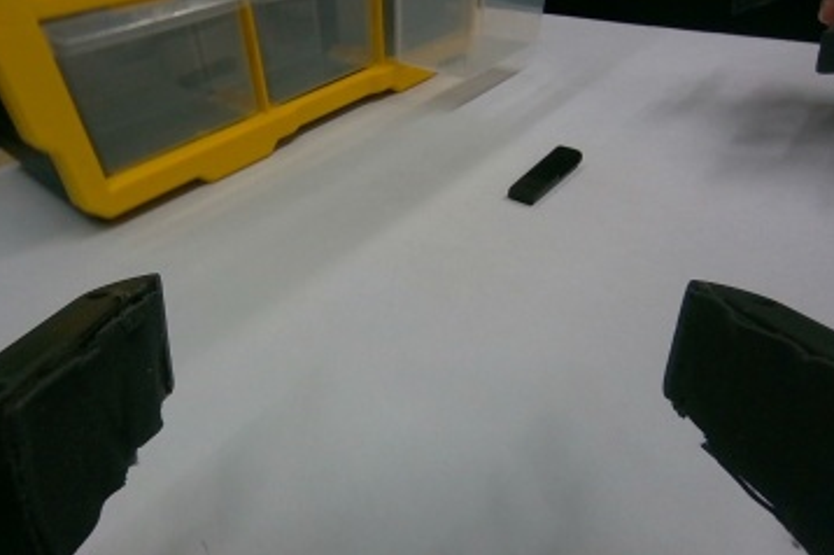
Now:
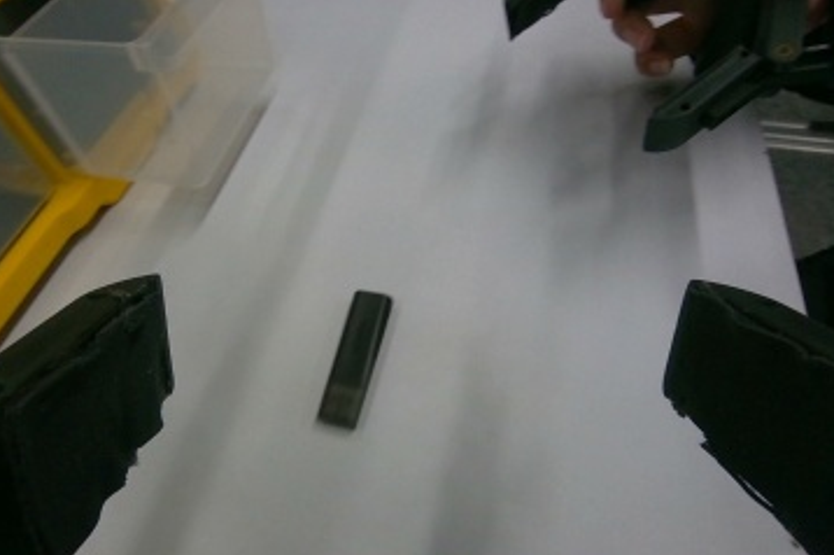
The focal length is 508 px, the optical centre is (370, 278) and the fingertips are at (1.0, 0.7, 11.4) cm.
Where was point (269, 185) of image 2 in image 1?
[506, 104]
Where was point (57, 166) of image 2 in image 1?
[381, 51]
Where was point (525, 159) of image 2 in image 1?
[716, 123]
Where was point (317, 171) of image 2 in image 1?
[544, 104]
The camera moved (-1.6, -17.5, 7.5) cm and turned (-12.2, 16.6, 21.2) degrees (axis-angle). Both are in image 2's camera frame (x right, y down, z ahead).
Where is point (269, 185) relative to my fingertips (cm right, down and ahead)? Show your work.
Match in image 1: (506, 104)
Lens distortion: small
Without the rotation = (506, 104) rotated by (12.2, -16.6, -21.2) degrees = (266, -37)
Shift in y = -37 - 185 = -222 px
Pixels from centre = -37 - 278 = -315 px
Depth = (focal length * move down - pixels from centre * move ahead) / shift = (508 * (-17.5) - (-315) * 7.5) / (-222) = (-8890 - (-2362.5)) / (-222) = -6527.5 / (-222) = 29.4 cm
Right of the camera = (x - centre x) * depth / focal length = (269 - 370) * 29.4 / 508 = -5.8 cm
Down from the camera = (y - centre y) * depth / focal length = (185 - 278) * 29.4 / 508 = -5.4 cm
Offset = (right, down, depth) - fingertips = (-5.8, -5.4, 29.4) - (1.0, 0.7, 11.4) = (-6.8, -6.1, 18.0) cm
Is that point where the fingertips would close? no
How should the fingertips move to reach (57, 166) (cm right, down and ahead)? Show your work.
Match in image 1: (381, 51)
Lens distortion: small
Without the rotation = (381, 51) rotated by (12.2, -16.6, -21.2) degrees = (99, -70)
Shift in y = -70 - 166 = -236 px
Pixels from centre = -70 - 278 = -348 px
Depth = (focal length * move down - pixels from centre * move ahead) / shift = (508 * (-17.5) - (-348) * 7.5) / (-236) = (-8890 - (-2610)) / (-236) = -6280 / (-236) = 26.6 cm
Right of the camera ~ -16.6 cm
Down from the camera ~ -5.9 cm
Offset = (right, down, depth) - fingertips = (-16.6, -5.9, 26.6) - (1.0, 0.7, 11.4) = (-17.6, -6.6, 15.2) cm
Is that point where the fingertips would close? no
